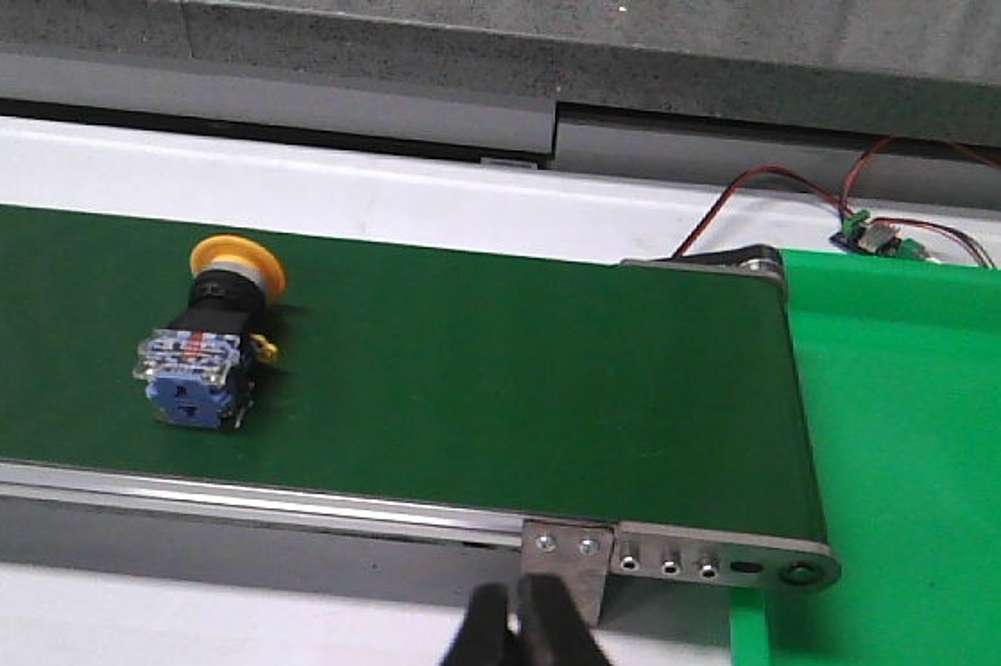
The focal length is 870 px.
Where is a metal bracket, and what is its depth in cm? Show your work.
Location: (572, 550)
Edges: (521, 567), (606, 575)
Size in the image = √((606 - 521)² + (575 - 567)²) = 85 px
Real size ≈ 3.2 cm
Distance from the camera = focal length · real size / size in the image = 870 · 3.2 / 85 = 32.8 cm
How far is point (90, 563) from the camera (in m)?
0.372
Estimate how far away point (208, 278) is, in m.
0.345
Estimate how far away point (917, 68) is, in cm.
45.8
